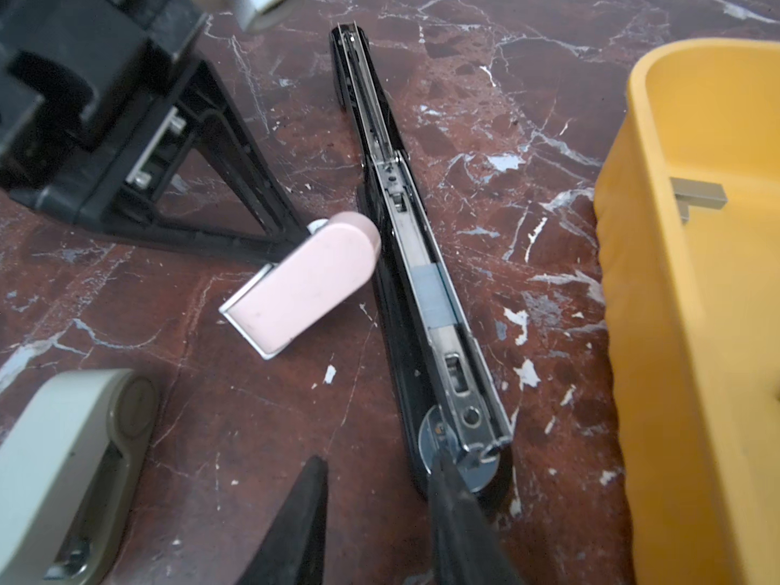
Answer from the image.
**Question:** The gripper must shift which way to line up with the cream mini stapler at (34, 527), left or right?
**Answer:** left

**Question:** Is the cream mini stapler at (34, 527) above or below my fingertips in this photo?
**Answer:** below

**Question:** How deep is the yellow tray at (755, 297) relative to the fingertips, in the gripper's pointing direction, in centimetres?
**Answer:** 7.7

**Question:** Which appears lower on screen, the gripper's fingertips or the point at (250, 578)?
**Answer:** the point at (250, 578)

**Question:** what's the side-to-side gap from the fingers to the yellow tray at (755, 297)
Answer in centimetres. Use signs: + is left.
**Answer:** -17.4

